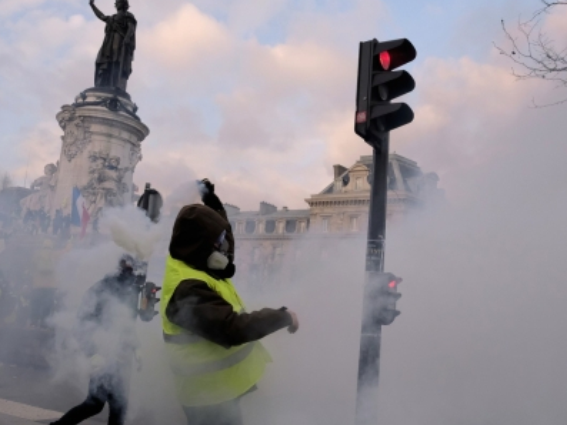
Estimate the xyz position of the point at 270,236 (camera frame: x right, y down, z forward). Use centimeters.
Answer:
(-90, 162, 3945)

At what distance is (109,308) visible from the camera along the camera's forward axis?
13.5ft

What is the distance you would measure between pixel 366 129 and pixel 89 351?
2544 millimetres

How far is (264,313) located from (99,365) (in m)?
2.11

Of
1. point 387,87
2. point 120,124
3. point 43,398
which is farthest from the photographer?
point 120,124

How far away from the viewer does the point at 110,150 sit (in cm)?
1606

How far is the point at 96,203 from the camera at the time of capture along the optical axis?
1601 cm

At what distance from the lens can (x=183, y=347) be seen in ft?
7.99

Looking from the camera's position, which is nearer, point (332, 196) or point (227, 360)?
point (227, 360)

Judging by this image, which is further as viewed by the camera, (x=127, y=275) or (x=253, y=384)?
(x=127, y=275)

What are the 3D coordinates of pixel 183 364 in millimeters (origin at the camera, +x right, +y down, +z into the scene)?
(-428, 652, 2418)

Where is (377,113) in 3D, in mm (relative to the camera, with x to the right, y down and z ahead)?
(612, -647, 3844)

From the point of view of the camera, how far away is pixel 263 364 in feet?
8.61

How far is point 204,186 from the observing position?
12.1 feet

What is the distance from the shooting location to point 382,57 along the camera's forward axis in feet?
13.0

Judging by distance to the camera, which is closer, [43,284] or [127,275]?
[127,275]

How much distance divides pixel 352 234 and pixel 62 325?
12.1 ft

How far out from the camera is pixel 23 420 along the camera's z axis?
4.96 m

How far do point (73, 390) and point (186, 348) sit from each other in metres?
4.87

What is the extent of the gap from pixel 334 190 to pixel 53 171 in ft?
80.7

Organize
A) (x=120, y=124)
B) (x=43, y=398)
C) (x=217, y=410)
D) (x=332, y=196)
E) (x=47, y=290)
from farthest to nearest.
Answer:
(x=332, y=196), (x=120, y=124), (x=47, y=290), (x=43, y=398), (x=217, y=410)

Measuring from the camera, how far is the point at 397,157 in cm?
765

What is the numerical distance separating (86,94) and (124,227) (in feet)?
42.8
